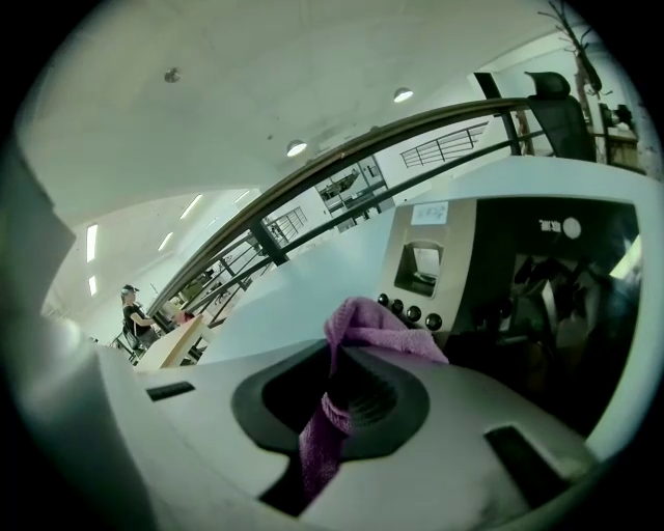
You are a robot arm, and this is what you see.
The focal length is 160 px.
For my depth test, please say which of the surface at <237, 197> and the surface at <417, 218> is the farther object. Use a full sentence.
When the surface at <237, 197> and the surface at <417, 218> are compared by camera distance, the farther is the surface at <237, 197>.
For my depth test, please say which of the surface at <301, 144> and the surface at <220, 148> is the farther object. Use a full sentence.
When the surface at <301, 144> and the surface at <220, 148> are compared by camera distance, the farther is the surface at <301, 144>.
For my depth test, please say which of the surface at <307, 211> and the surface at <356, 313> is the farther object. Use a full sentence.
When the surface at <307, 211> and the surface at <356, 313> are compared by camera distance, the farther is the surface at <307, 211>.
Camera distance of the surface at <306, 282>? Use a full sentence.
The surface at <306, 282> is at a depth of 0.35 m.
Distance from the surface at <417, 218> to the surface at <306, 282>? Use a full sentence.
The direct distance between the surface at <306, 282> and the surface at <417, 218> works out to 0.28 m.
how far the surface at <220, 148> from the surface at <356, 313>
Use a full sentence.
The distance from the surface at <220, 148> to the surface at <356, 313> is 3.82 m.
